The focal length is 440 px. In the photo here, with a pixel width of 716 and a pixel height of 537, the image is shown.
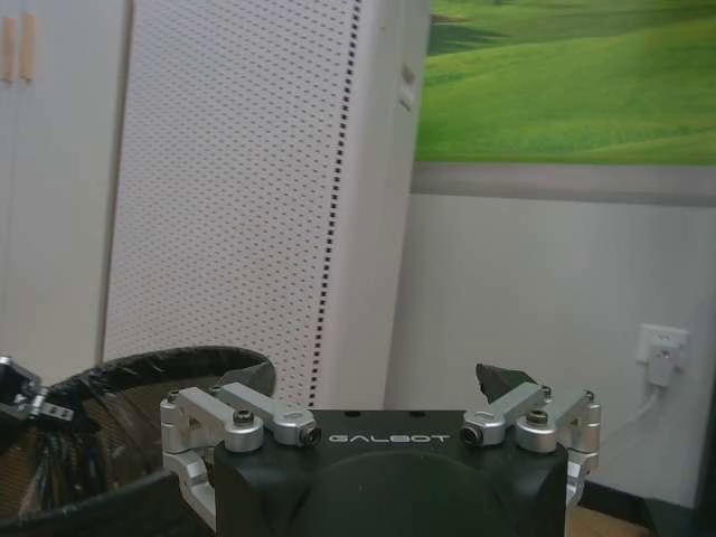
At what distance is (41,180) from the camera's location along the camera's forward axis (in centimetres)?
106.3

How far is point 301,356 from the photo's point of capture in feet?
2.299

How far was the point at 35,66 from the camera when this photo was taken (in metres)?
1.073

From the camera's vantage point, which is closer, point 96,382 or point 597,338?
point 96,382

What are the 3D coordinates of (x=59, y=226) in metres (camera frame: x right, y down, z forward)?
(-0.692, -0.107, 1.030)

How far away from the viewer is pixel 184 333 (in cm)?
81.5

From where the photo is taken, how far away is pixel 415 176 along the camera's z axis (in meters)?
1.149

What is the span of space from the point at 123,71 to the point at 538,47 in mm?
937

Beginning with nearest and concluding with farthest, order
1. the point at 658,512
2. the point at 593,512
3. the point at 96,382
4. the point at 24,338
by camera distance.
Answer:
the point at 96,382 → the point at 658,512 → the point at 593,512 → the point at 24,338

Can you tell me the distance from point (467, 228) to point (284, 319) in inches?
22.79

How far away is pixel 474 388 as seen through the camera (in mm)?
1086

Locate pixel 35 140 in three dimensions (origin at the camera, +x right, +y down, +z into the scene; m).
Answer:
(-0.783, -0.325, 1.074)

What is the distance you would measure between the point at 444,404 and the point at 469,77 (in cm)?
82.9

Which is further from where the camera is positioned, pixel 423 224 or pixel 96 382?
pixel 423 224

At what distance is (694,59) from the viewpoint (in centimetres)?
88.4

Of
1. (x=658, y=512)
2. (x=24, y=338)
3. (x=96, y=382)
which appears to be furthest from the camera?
(x=24, y=338)

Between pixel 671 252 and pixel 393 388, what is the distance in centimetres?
71.6

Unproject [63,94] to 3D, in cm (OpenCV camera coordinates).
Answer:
(-68.1, -41.8, 102.4)

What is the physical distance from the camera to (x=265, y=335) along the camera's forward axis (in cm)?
73.1

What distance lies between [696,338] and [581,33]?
2.313 feet

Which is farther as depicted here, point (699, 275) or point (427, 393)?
point (427, 393)

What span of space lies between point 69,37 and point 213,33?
48.2 centimetres

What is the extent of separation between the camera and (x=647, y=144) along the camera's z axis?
3.020 feet
